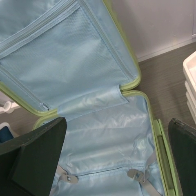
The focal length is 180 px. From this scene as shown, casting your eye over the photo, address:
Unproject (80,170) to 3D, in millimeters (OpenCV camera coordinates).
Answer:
(-57, 251, 614)

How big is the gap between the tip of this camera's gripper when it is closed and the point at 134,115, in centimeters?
46.3

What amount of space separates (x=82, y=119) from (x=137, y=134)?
0.208 m

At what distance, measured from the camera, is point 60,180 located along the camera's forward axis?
62.8 centimetres

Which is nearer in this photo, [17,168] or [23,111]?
[17,168]

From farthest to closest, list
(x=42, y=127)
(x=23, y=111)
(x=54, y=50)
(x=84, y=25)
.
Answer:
(x=23, y=111), (x=54, y=50), (x=84, y=25), (x=42, y=127)

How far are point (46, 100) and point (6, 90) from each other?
12.5cm

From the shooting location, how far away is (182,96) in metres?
0.566

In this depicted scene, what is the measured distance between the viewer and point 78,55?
495 millimetres

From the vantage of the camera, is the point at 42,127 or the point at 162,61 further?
the point at 162,61

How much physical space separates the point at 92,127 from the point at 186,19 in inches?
19.93

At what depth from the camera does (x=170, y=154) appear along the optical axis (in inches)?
16.87

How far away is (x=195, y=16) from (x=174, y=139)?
0.606 meters

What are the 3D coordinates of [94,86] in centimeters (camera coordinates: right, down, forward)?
(-1.0, -3.7, 56.5)

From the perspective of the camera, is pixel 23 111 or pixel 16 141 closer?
pixel 16 141

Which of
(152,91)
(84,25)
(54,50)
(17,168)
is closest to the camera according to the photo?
(17,168)

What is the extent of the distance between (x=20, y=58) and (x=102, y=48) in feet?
0.794

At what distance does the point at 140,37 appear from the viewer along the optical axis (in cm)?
63.4

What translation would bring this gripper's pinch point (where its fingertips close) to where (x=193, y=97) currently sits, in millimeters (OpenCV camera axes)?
(219, -23, 262)

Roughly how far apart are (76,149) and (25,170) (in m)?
0.588

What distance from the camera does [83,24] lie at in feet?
1.417

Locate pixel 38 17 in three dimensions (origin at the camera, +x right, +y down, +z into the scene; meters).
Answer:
(-0.140, -0.192, 0.443)

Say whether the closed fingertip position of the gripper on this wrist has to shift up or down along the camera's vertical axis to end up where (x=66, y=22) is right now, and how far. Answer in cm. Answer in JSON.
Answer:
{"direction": "up", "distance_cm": 20.1}

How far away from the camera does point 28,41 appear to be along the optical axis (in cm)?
49.3

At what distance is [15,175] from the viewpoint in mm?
82

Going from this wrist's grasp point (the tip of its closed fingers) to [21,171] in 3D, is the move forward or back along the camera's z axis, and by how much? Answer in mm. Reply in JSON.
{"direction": "back", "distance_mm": 61}

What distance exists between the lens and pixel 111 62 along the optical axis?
1.632 ft
